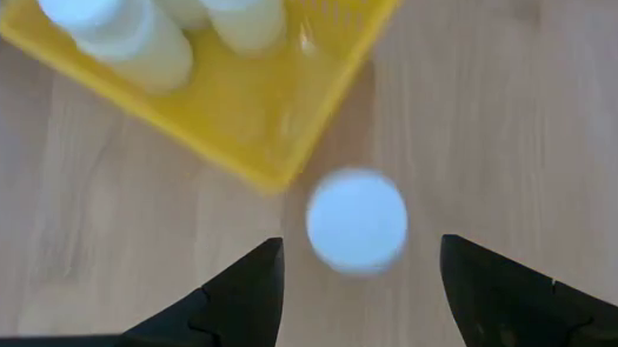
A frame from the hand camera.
What is the distance between the camera and the surface at (472, 109) in m?
Answer: The surface at (472, 109) lies at roughly 0.210 m from the camera.
What's the range from the camera to the surface at (276, 125) in m?
Answer: The depth of the surface at (276, 125) is 0.216 m.
Find the distance between the surface at (485, 19) and the camera. Use m.
Answer: The range from the camera to the surface at (485, 19) is 0.221 m.
How far is the surface at (365, 101) located from the surface at (472, 109) in m?
Answer: The segment joining the surface at (365, 101) and the surface at (472, 109) has a length of 0.060 m.
How far does the surface at (27, 104) lie from the point of view of this shot in m?
Answer: The surface at (27, 104) is at a depth of 0.232 m.
Give the depth of the surface at (593, 189) relative to the camera. Use m.
Answer: The estimated depth of the surface at (593, 189) from the camera is 0.197 m.
Between the surface at (317, 241) and the surface at (365, 101), which is nearer the lens?
Answer: In the depth comparison of the surface at (365, 101) and the surface at (317, 241), the closer one is the surface at (317, 241).
How much distance lies between the surface at (593, 189) and the surface at (317, 241), point to point in m?
Answer: The distance of the surface at (593, 189) from the surface at (317, 241) is about 0.163 m.
